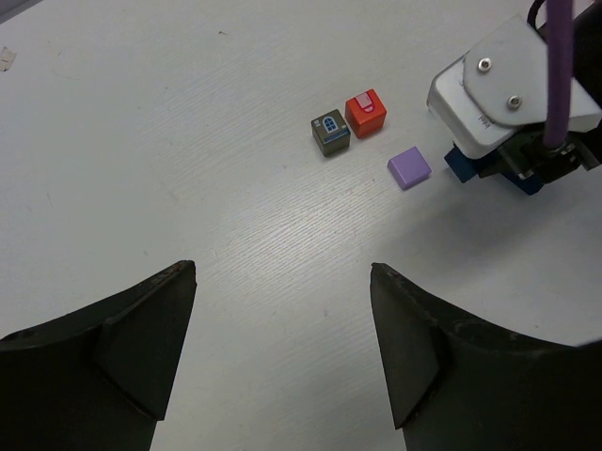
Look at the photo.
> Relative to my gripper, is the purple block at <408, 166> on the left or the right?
I'm going with right.
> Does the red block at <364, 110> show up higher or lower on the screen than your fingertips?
In the picture, the red block at <364, 110> appears higher than the fingertips.
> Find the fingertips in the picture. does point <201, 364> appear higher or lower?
Point <201, 364> is lower in the picture.
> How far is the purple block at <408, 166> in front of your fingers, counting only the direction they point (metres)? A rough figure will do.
About 0.19 metres along the axis.
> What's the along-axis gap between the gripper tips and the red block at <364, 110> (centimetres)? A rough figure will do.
23 centimetres from the fingertips.
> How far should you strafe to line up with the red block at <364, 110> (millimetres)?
My estimate is 71 millimetres right.
